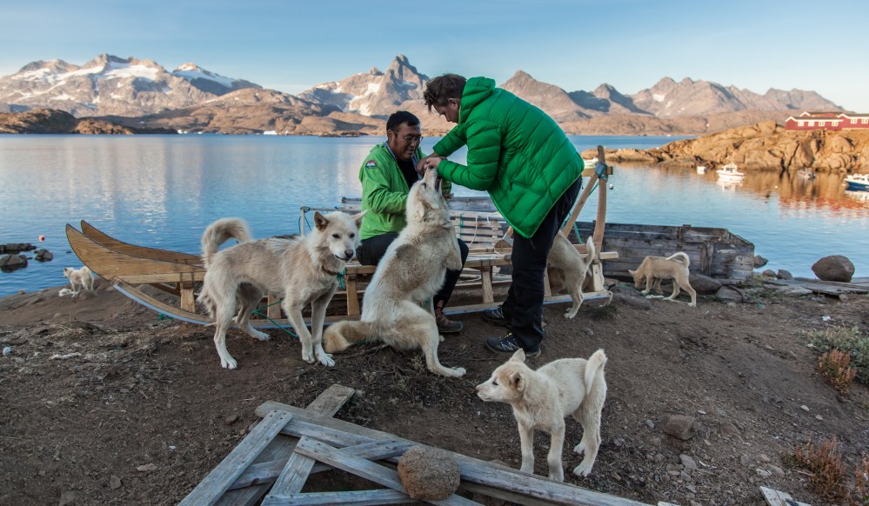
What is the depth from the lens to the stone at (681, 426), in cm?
446.1
